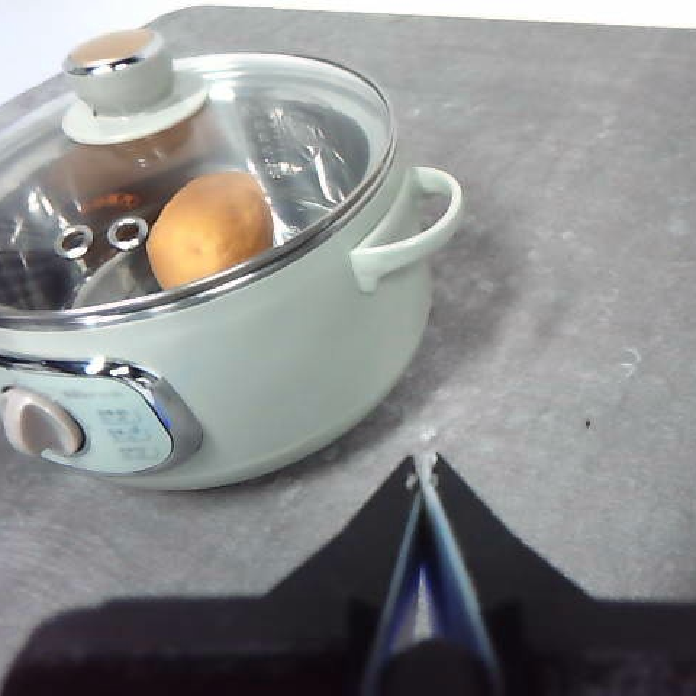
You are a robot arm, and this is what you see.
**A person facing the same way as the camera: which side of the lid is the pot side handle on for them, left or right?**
right

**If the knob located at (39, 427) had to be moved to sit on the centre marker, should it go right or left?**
right

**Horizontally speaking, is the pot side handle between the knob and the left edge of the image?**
no

